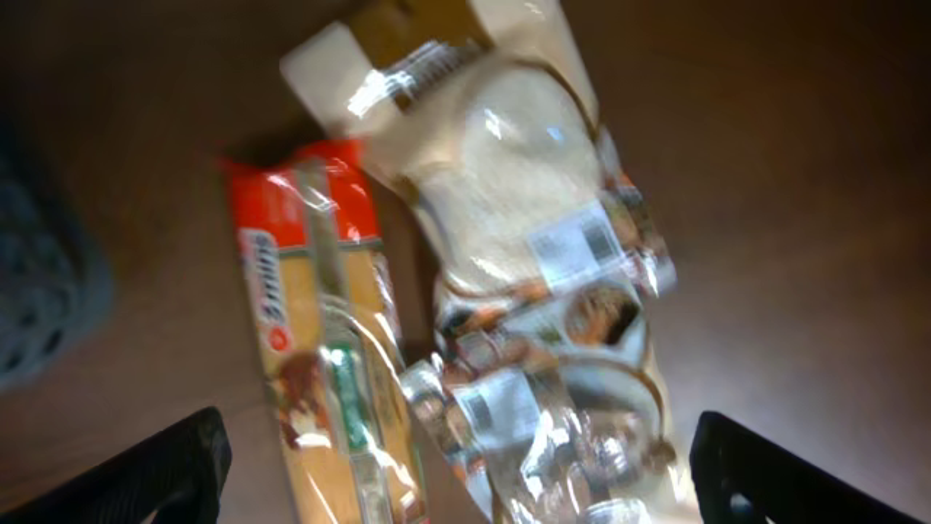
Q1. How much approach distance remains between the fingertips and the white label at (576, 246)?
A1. 7.5 in

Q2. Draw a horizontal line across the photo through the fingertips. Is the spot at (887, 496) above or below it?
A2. below

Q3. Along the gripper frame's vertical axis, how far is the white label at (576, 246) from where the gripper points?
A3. 1.5 in down

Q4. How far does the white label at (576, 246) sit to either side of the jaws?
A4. 2.7 in right

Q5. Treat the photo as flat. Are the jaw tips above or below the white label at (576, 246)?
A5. below

